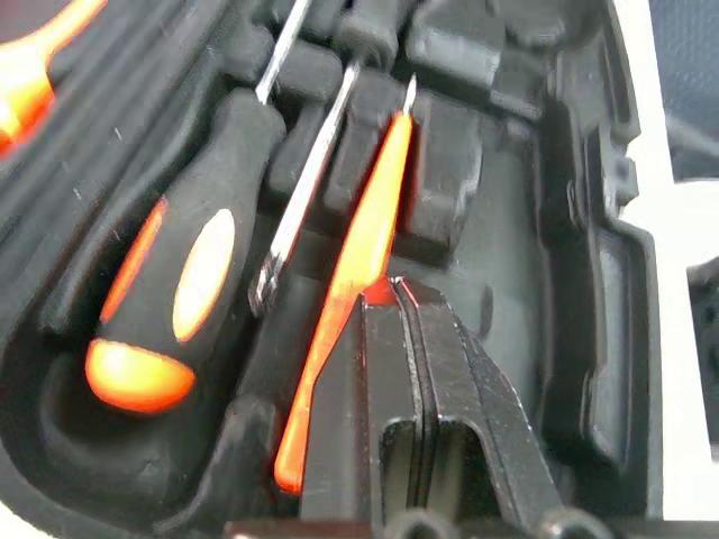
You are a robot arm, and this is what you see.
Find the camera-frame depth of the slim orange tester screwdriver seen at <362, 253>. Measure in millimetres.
108 millimetres.
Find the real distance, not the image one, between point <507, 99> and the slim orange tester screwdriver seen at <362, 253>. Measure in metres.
0.099 metres.
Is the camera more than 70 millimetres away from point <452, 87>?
Yes.
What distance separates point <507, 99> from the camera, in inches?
6.5 inches.
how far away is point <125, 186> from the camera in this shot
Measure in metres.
0.102 metres.
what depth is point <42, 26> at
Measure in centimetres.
11.8 centimetres.
